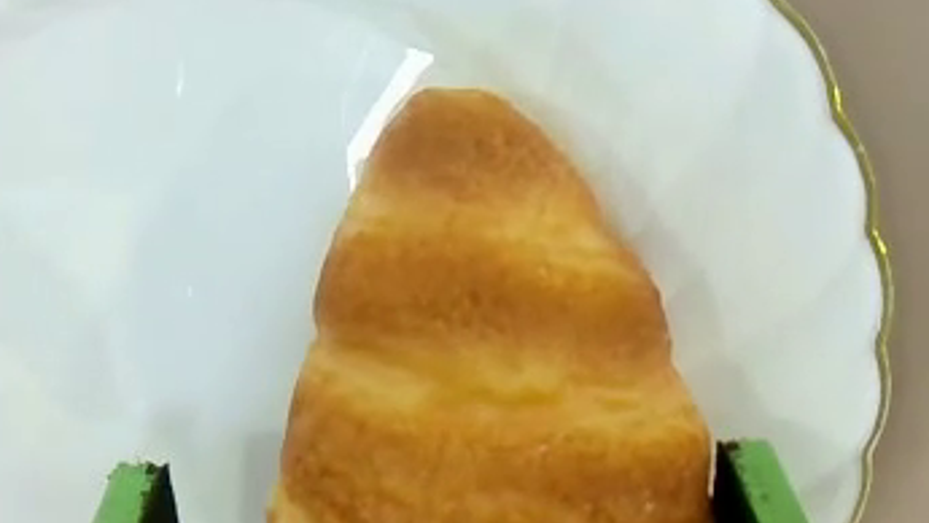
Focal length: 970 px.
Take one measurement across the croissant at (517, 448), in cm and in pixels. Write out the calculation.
Physical size: about 5.5 cm
Edge pixels: (284, 448), (709, 448)
Size in the image = 709 - 284 = 425 px
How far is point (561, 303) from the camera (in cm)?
12.1
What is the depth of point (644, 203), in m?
0.14
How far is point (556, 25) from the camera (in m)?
0.14
